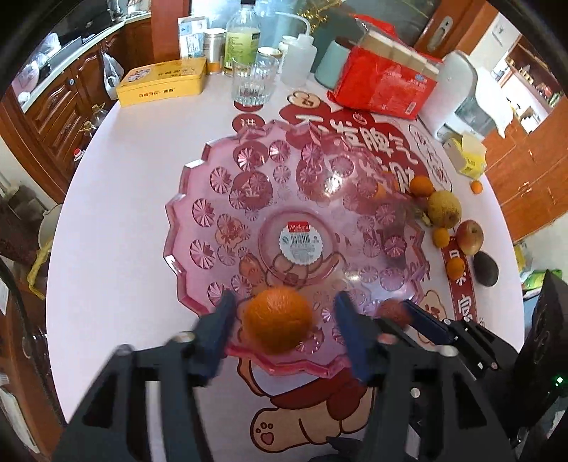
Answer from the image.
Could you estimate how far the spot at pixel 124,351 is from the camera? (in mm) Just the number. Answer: 61
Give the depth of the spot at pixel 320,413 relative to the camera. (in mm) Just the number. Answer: 194
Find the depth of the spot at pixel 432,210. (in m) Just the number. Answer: 0.309
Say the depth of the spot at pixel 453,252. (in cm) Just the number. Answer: 32.9
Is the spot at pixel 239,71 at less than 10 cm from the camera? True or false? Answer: False.
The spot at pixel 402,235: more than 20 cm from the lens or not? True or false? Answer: True.
